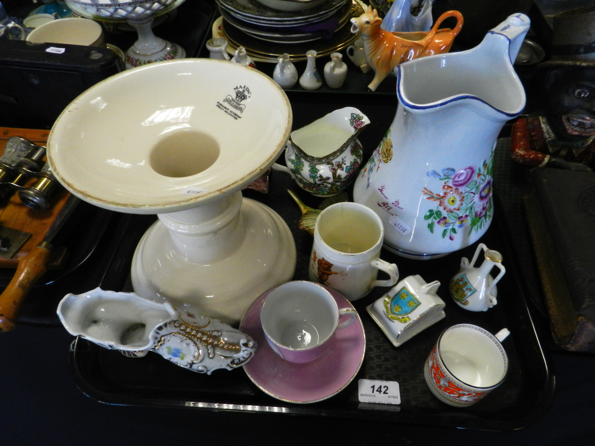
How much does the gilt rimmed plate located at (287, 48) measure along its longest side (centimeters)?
22.4 centimetres
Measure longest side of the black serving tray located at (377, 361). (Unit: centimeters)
52.1 centimetres
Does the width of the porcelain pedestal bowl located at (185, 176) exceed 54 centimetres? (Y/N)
N
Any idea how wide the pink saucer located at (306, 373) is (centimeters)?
12.4 centimetres
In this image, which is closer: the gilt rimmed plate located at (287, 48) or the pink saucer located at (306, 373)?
The pink saucer
